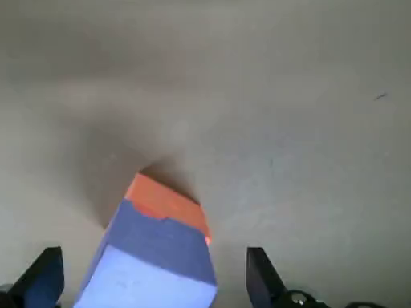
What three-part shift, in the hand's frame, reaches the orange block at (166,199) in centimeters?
I'd say 0.2 cm right, 0.3 cm up and 7.6 cm forward.
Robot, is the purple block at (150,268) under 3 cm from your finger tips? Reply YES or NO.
YES
